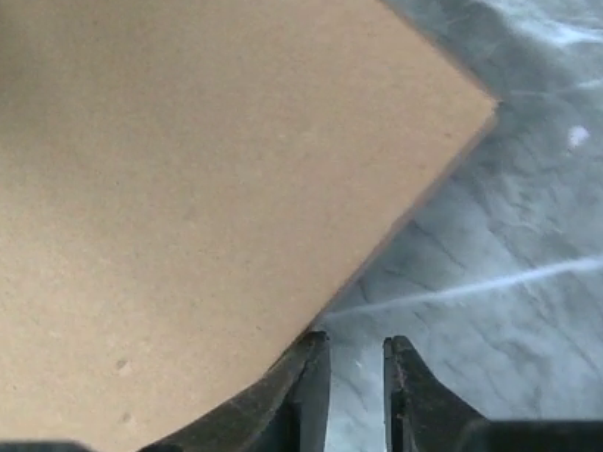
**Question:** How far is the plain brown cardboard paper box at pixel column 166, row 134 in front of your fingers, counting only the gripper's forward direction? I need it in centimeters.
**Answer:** 2.2 cm.

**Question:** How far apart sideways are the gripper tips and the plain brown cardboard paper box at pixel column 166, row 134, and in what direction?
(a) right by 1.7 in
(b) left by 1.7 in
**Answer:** (b)

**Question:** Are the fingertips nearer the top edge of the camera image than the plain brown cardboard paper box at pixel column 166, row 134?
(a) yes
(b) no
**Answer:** (b)

